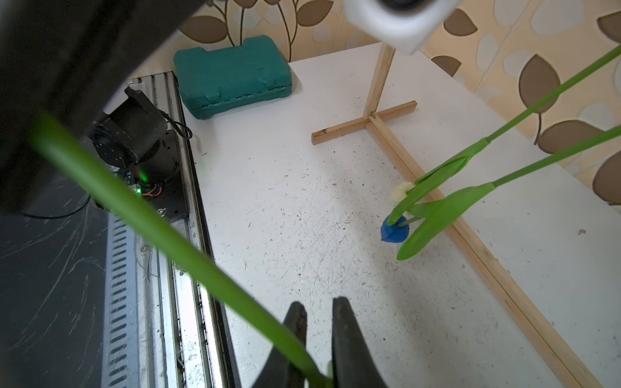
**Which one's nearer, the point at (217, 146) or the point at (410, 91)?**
Looks like the point at (217, 146).

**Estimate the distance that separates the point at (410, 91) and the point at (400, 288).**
Close to 472 mm.

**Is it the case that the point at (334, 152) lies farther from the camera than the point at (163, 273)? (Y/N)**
Y

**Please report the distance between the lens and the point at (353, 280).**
Approximately 328 mm.

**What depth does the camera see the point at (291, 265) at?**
335 mm, roughly.

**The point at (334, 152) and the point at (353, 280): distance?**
Somewhere around 236 mm.

